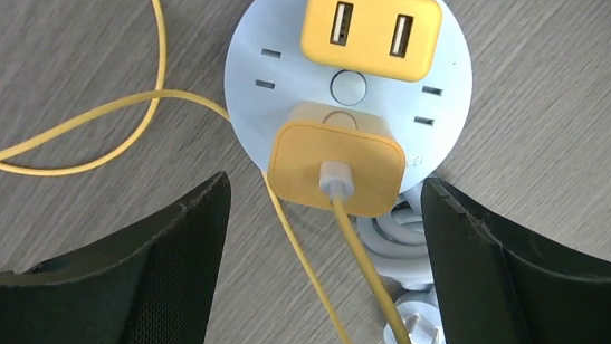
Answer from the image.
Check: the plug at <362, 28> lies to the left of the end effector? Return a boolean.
False
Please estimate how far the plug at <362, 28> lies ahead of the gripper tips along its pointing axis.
About 0.023 metres
